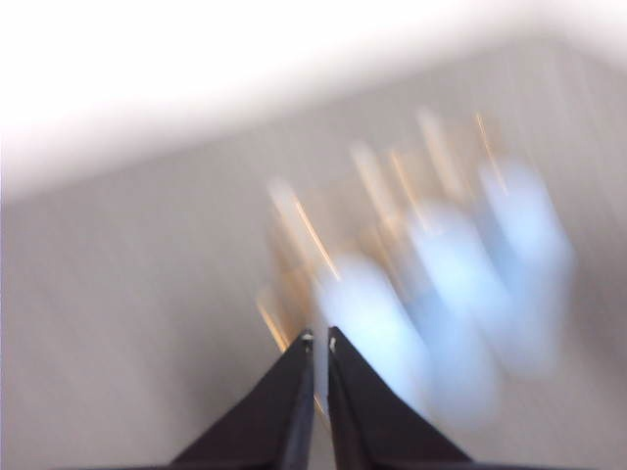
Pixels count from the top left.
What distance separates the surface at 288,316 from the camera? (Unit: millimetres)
483 millimetres
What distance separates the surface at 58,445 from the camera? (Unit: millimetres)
394 millimetres
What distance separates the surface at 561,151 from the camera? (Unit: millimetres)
678 millimetres
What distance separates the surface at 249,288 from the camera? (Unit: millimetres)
509 millimetres
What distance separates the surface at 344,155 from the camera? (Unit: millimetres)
675 millimetres
